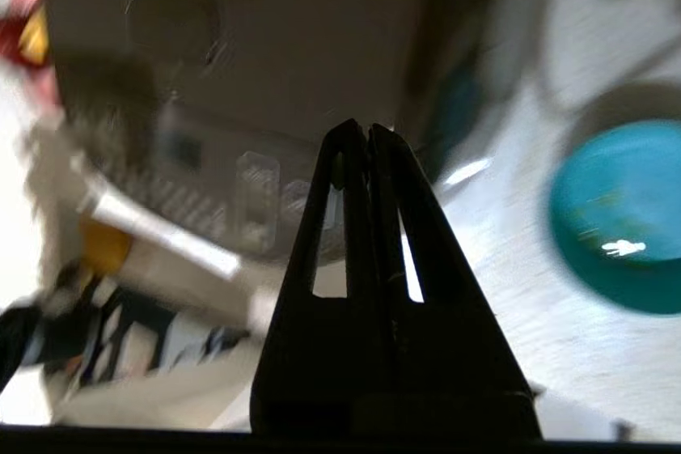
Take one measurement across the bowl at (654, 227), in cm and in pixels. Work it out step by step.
Real size ~ 11.7 cm
Opposite edges: (654, 120), (654, 314)
Size in pixels = 314 - 120 = 194 px
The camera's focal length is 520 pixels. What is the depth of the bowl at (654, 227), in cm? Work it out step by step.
Distance from the camera = focal length * real size / size in pixels = 520 * 11.7 / 194 = 31.4 cm
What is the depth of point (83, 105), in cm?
31.1
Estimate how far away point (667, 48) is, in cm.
31.0
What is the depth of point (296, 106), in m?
0.238
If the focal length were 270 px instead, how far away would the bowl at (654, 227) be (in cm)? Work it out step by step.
Distance from the camera = focal length * real size / size in pixels = 270 * 11.7 / 194 = 16.3 cm
